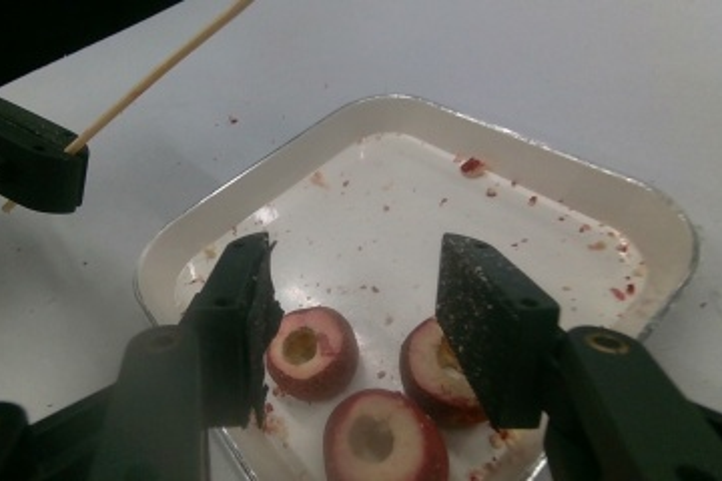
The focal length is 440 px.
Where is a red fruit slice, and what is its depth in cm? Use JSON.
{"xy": [436, 385], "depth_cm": 11.3}
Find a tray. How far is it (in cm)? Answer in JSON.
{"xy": [359, 193], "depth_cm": 19.1}
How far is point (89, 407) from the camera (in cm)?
6.1
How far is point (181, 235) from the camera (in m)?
0.185
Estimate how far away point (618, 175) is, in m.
0.145
